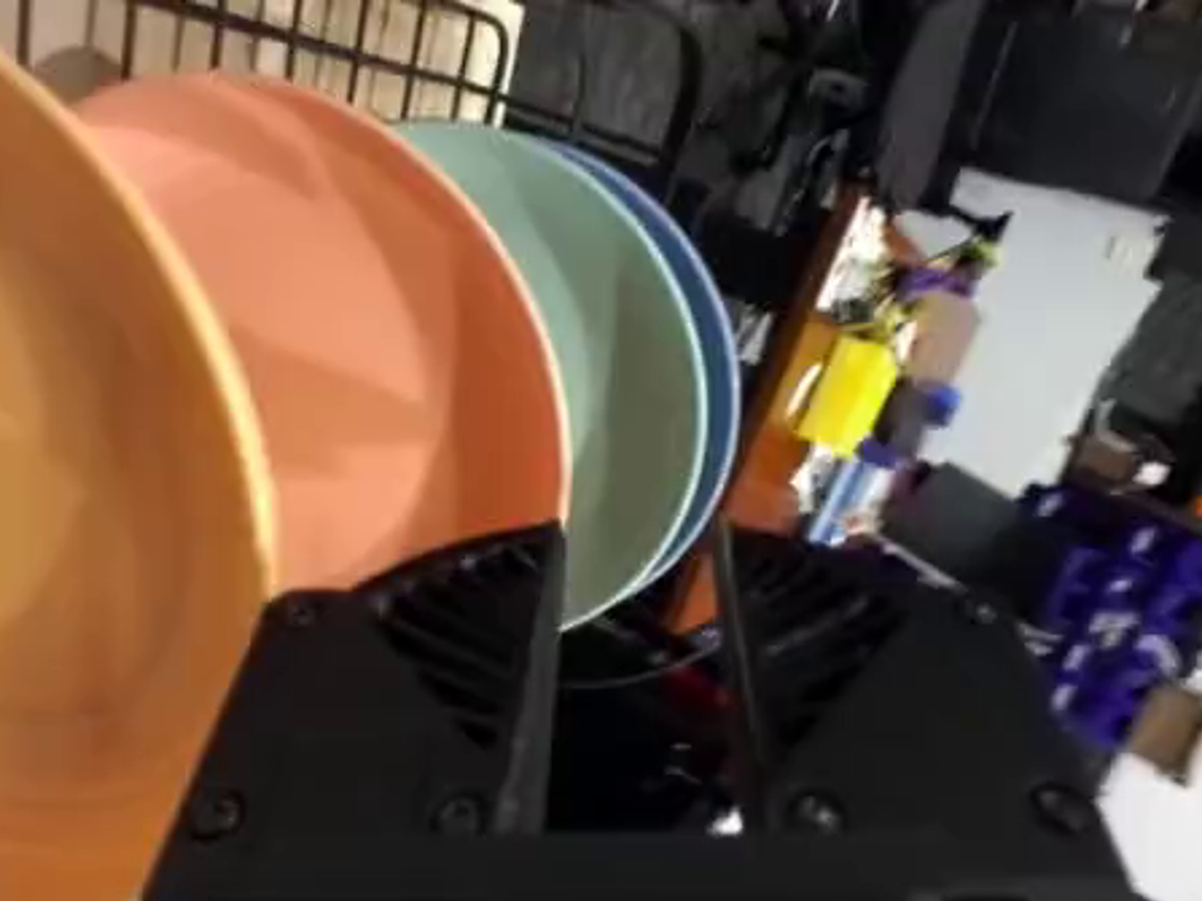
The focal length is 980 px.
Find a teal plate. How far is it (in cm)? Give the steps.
Location: (595, 267)
Edges: (516, 135), (658, 561)
Span in the image = sqrt((658 - 516)^2 + (561 - 135)^2) = 449 px
True span: about 14.3 cm
Depth = focal length * true span / span in the image = 980 * 14.3 / 449 = 31.2 cm
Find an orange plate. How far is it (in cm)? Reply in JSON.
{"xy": [342, 254], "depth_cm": 24.7}
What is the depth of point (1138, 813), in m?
4.543
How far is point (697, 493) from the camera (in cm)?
33.9
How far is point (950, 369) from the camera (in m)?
3.173
